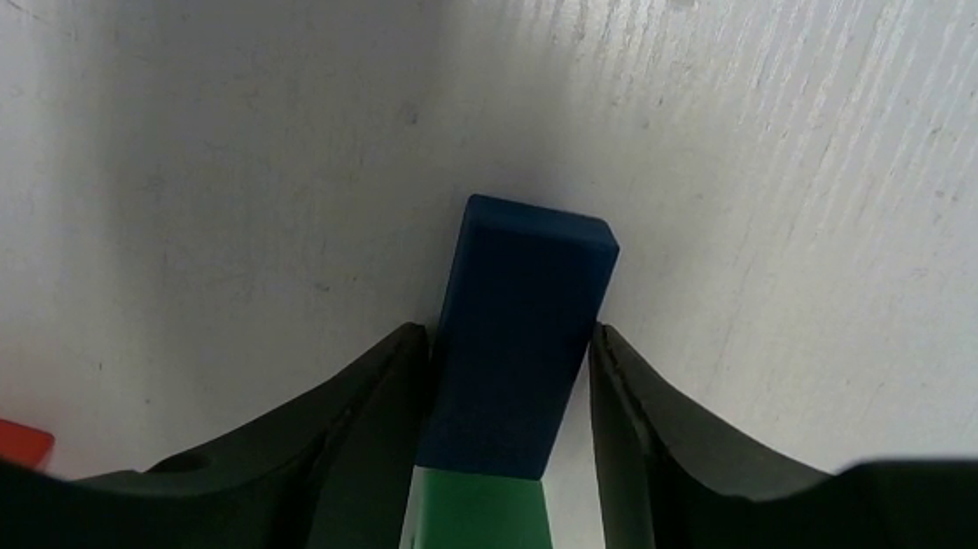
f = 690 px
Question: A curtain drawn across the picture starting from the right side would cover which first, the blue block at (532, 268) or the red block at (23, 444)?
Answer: the blue block

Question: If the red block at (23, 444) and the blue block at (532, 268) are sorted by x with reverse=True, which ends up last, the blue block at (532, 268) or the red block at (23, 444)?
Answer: the red block

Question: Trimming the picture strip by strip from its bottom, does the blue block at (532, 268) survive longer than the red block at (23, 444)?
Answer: yes

